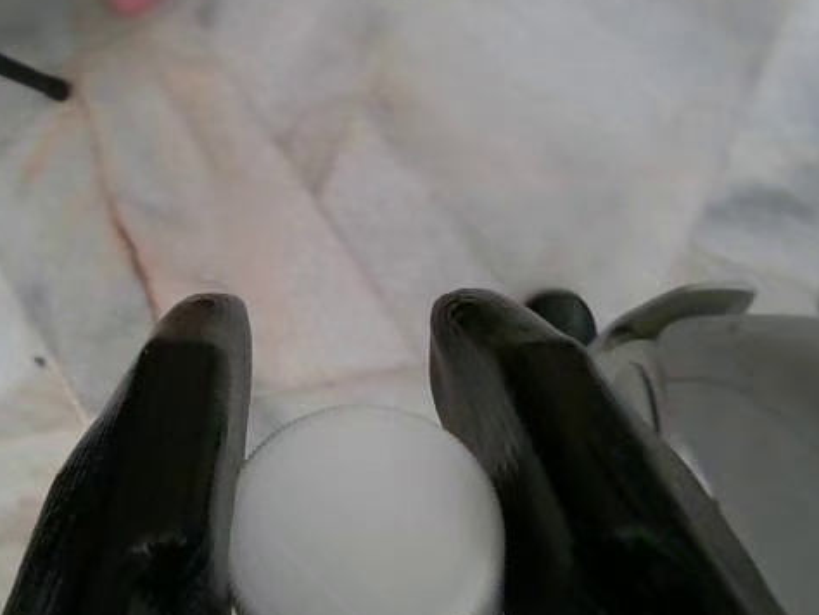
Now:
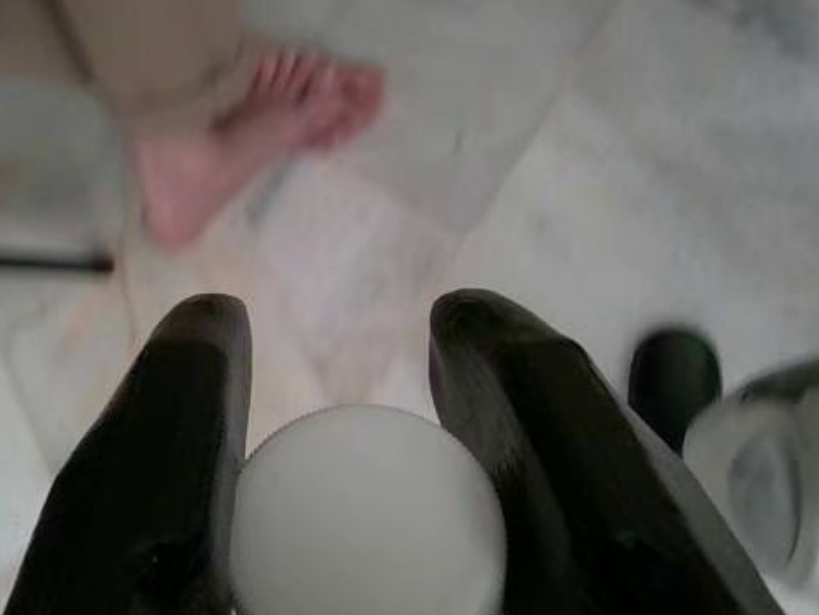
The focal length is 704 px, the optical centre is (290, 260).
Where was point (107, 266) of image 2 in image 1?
[66, 91]
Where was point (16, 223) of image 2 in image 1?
out of view
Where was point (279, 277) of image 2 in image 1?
[234, 66]
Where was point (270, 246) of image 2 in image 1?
[223, 40]
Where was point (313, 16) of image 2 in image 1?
out of view
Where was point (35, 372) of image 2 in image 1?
out of view
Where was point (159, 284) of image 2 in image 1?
[118, 96]
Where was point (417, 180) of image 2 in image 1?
out of view
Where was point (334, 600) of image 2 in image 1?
moved
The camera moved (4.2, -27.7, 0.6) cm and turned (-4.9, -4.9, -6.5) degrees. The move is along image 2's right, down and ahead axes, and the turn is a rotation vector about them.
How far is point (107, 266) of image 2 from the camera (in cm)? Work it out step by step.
Match in image 1: (66, 91)
Lens distortion: small
Corrected for the turn = (66, 91) rotated by (4.9, 4.9, 6.5) degrees = (150, 9)
Shift in y = 9 − 266 = -257 px
Pixels from centre = 9 − 260 = -251 px
Depth = (focal length × move down − pixels from centre × move ahead) / shift = (704 × (-27.7) − (-251) × 0.6) / (-257) = (-19500.8 − (-150.6)) / (-257) = -19350.2 / (-257) = 75.3 cm
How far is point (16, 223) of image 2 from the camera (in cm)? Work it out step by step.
Match in image 1: out of view, so can't triangulate
Depth by eye ≈ 79.9 cm
